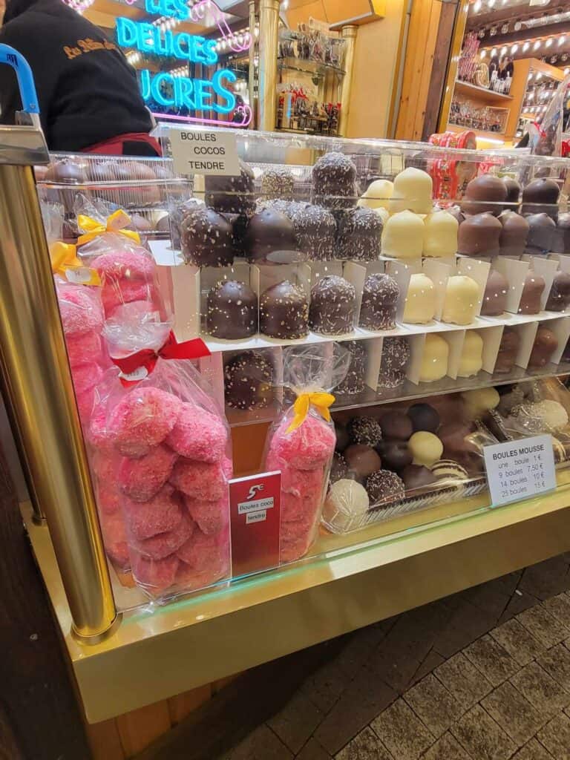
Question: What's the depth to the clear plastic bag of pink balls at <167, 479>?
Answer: Roughly 21.6 in.

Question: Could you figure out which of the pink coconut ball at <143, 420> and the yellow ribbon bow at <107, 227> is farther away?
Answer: The yellow ribbon bow.

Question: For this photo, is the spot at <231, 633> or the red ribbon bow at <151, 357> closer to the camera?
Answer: The red ribbon bow at <151, 357>.

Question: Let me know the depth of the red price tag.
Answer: Roughly 23.6 in.

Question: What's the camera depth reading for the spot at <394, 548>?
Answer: Roughly 28.4 in.

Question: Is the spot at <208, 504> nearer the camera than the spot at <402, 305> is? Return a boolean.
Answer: True

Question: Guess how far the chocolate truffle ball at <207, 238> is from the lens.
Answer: Roughly 24.7 in.

